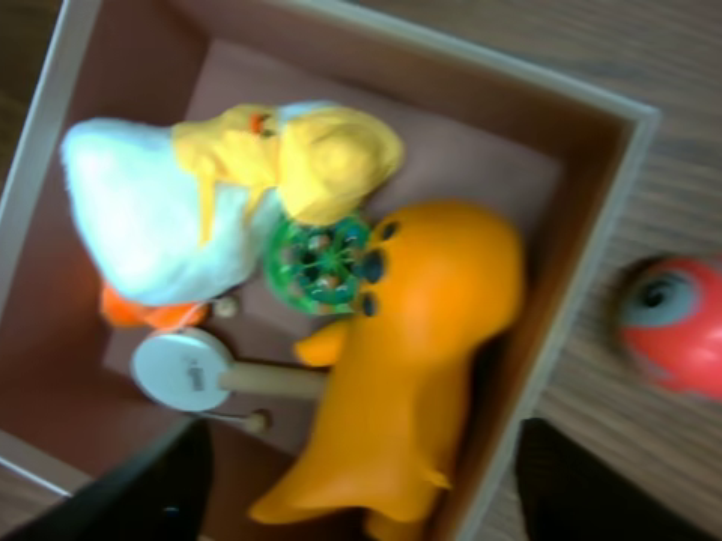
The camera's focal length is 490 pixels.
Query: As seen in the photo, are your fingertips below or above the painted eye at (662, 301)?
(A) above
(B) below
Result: (B)
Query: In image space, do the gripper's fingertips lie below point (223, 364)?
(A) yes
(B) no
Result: (A)
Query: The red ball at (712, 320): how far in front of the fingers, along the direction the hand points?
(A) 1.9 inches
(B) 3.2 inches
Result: (B)
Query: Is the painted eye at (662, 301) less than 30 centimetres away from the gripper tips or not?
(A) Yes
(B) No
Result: (A)
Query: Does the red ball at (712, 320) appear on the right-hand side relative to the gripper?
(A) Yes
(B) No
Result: (A)
